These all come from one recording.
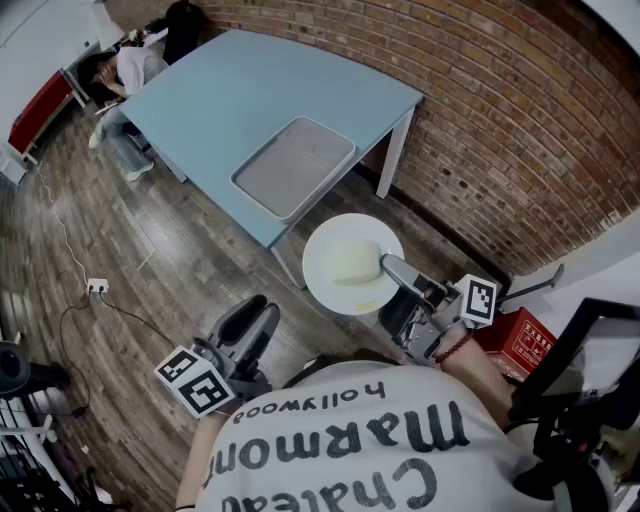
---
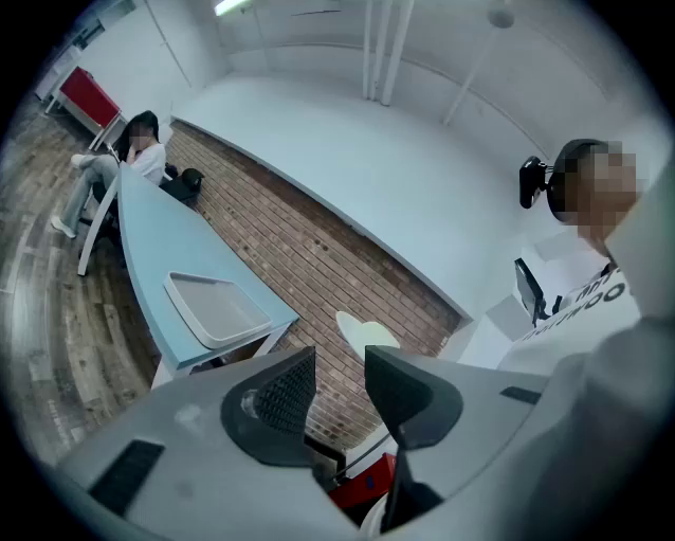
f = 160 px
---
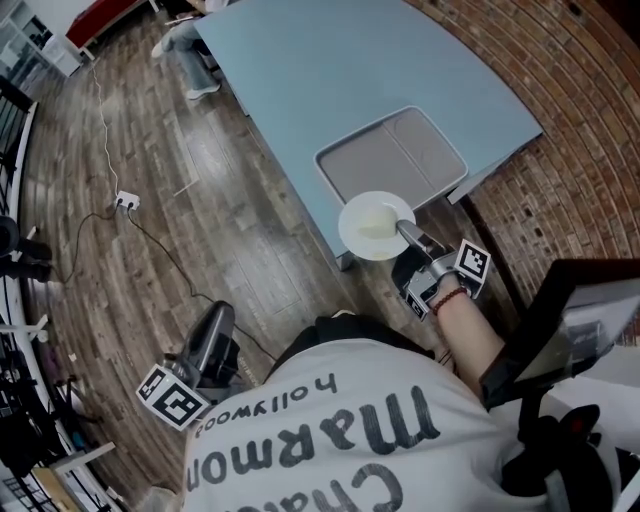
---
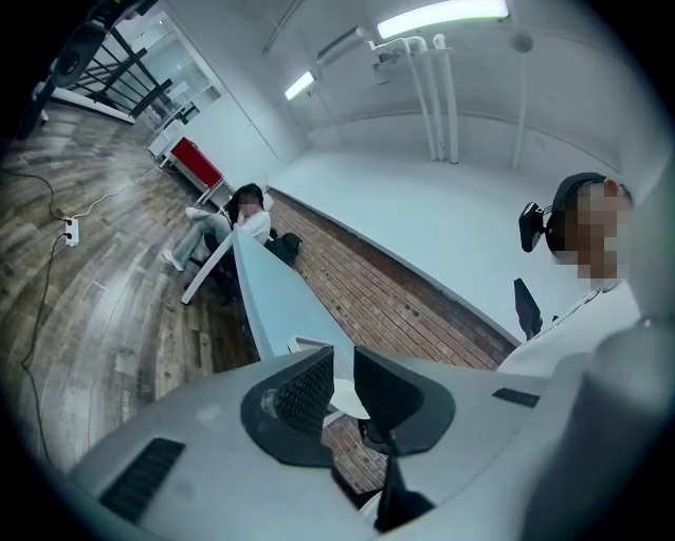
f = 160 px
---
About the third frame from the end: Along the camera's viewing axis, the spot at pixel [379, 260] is 105.0 centimetres out.
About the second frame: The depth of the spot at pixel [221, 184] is 118.6 centimetres.
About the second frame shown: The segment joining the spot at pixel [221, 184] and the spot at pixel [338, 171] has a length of 109.5 centimetres.
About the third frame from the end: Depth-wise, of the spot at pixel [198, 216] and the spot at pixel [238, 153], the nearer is the spot at pixel [198, 216].
